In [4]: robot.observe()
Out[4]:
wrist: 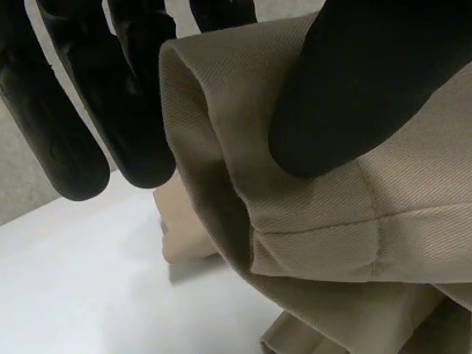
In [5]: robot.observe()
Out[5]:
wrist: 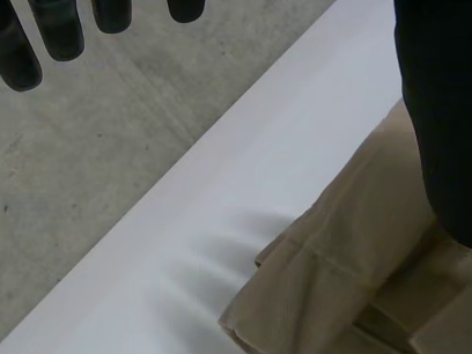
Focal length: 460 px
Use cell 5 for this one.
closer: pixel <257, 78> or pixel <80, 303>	Pixel <80, 303>.
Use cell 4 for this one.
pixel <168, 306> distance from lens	11 in.
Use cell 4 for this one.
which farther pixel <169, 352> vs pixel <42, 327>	Pixel <42, 327>.
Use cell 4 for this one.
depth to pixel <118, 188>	22 in.
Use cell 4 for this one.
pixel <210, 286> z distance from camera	11 in.
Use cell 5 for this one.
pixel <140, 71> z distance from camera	21 in.
